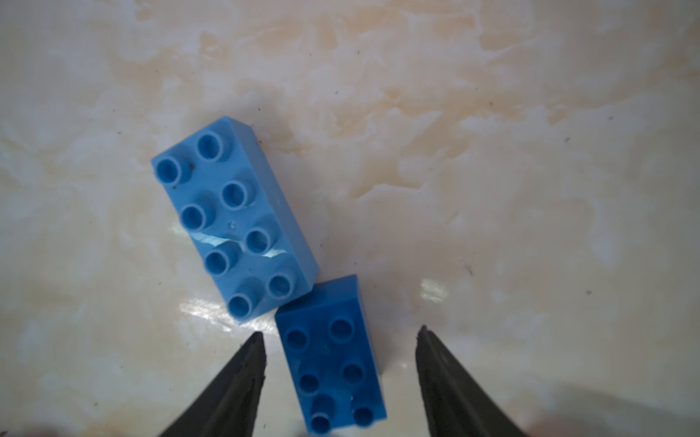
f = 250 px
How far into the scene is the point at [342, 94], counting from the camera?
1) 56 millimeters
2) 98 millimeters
2)

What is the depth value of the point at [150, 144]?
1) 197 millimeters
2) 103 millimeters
2)

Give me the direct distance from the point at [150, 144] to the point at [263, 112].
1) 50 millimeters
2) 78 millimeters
1)

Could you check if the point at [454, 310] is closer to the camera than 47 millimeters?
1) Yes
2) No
2)

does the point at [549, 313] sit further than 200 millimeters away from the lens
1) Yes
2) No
2)

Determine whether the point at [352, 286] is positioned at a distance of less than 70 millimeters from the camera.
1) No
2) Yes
1)

